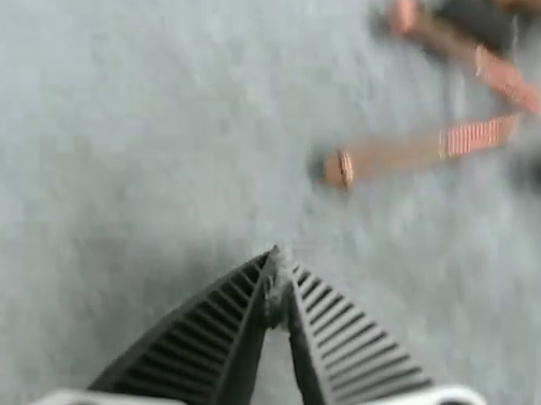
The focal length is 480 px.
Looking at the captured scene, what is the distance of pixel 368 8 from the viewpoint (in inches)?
7.95

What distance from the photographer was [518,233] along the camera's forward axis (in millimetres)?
160

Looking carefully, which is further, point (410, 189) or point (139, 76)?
point (139, 76)

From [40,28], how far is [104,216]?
0.402 feet

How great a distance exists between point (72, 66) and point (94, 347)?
0.458ft

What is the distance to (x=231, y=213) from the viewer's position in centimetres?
19.8

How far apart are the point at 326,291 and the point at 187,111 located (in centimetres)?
13.4

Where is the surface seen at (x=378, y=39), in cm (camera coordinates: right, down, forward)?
(4.4, -6.7, 19.7)

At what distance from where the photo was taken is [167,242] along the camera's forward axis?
204 mm

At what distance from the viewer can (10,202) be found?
239mm

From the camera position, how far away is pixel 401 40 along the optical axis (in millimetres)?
193

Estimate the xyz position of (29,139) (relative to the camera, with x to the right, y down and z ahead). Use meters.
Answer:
(-0.118, -0.031, 0.246)

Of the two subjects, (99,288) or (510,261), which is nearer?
(510,261)

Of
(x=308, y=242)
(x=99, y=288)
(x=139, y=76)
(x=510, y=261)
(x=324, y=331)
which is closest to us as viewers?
(x=324, y=331)

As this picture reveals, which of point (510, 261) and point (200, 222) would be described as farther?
point (200, 222)

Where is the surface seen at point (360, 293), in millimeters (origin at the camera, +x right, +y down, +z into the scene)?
(32, 32, 172)

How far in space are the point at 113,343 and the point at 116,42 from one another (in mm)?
144

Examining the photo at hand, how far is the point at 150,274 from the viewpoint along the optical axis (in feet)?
0.664

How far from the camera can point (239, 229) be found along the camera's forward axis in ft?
0.639

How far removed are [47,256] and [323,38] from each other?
15.4 centimetres

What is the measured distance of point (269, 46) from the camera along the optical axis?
0.700 ft

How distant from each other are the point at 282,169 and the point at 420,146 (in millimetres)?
54

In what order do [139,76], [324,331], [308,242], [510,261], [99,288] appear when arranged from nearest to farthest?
1. [324,331]
2. [510,261]
3. [308,242]
4. [99,288]
5. [139,76]
